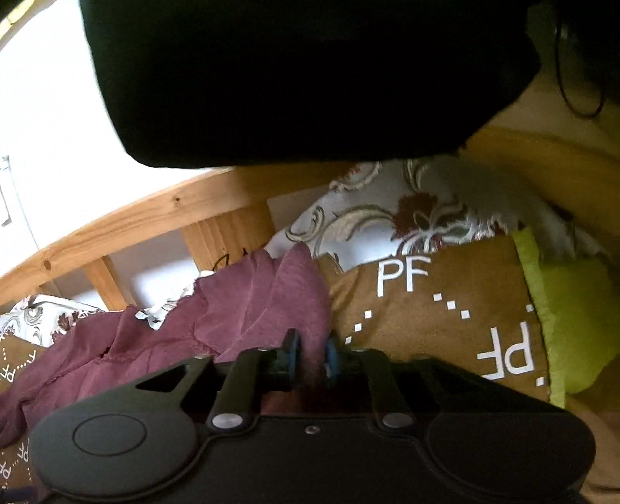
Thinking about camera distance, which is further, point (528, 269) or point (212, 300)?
point (212, 300)

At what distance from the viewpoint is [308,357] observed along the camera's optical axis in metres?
0.13

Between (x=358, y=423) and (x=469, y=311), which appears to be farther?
(x=469, y=311)

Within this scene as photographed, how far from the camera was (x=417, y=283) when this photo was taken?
150 millimetres

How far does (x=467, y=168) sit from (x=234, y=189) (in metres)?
0.26

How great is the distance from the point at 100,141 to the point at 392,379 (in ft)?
1.62

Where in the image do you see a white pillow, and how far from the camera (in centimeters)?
(407, 209), 20.3 centimeters

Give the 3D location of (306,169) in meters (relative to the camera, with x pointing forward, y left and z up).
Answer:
(0.342, 0.010, 0.121)

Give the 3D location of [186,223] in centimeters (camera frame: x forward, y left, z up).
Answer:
(35.0, 16.7, 5.9)

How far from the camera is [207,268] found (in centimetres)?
38.7

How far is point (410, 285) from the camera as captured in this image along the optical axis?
150mm

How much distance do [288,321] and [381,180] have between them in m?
0.14

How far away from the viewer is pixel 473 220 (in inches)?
6.85

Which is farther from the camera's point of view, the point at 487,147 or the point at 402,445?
the point at 487,147

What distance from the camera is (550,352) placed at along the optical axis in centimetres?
10.7

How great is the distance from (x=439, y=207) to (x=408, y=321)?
0.10 meters

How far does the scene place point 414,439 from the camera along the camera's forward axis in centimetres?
4.8

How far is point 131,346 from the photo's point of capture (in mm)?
255
